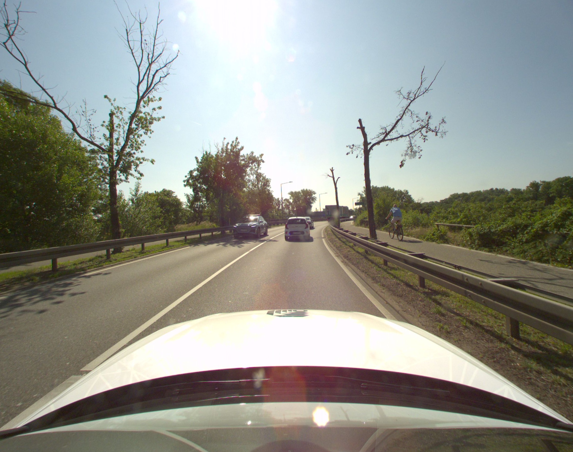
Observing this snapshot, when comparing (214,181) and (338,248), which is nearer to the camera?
(338,248)

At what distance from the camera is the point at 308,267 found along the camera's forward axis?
7.47 metres

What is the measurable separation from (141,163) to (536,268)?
13132mm

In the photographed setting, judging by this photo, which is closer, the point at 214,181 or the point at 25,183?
the point at 25,183

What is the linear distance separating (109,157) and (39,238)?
211 inches

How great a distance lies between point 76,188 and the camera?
14268 millimetres

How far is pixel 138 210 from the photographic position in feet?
63.5

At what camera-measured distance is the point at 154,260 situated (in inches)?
353

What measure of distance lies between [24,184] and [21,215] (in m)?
1.49

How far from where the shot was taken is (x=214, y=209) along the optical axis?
3762 centimetres

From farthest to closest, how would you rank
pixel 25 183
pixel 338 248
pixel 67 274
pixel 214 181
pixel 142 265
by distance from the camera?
pixel 214 181
pixel 25 183
pixel 338 248
pixel 142 265
pixel 67 274

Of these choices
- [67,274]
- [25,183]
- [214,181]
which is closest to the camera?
[67,274]

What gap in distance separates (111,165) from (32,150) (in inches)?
221

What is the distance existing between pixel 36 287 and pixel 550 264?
38.3 feet

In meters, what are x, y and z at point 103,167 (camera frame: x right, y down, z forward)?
(-7.47, -2.38, 9.99)

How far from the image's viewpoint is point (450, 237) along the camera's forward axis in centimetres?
1029

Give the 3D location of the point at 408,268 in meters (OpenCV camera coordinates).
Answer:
(2.22, 0.77, 4.60)

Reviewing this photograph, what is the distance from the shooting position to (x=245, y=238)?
17.9m

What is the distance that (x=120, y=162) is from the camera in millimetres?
10207

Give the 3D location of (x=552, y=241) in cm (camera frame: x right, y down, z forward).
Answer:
(651, 37, 622)

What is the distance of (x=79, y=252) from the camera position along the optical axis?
751 centimetres

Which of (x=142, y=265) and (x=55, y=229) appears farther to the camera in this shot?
(x=55, y=229)

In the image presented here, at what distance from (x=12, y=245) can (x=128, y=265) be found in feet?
24.8
